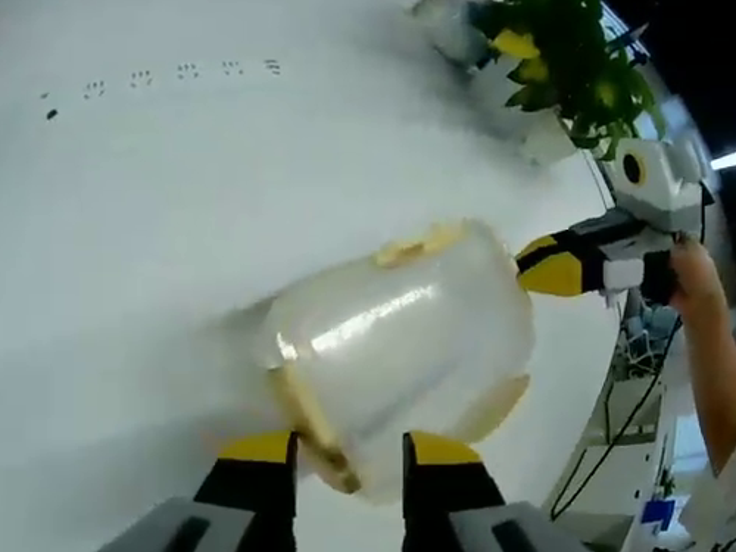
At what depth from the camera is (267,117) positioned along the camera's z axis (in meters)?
0.224

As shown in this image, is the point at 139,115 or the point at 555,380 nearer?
the point at 139,115

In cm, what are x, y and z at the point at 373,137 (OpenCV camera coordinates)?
(0.6, -13.3, 27.9)

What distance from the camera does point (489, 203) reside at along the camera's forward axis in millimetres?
354

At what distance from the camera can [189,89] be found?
0.192 meters

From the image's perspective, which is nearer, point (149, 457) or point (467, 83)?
point (149, 457)

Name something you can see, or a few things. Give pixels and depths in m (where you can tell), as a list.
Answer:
- yellow latch (315, 432): 0.105 m
- clear plastic food container (401, 351)
- big round white table (106, 218): 0.140 m
- leafy green plant (570, 41)

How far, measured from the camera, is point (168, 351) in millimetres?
145

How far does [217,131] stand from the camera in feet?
0.646

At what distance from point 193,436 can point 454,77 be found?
588mm

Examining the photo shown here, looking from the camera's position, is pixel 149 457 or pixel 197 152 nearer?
pixel 149 457

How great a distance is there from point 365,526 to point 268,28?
1.595 ft

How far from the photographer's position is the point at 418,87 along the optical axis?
0.363 metres

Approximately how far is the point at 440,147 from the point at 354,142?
124 millimetres

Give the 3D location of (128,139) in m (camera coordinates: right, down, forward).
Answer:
(-0.170, -0.101, 0.158)

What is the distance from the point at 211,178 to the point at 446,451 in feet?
0.677

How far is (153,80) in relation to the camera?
0.176 meters

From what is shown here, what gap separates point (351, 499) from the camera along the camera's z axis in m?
0.171
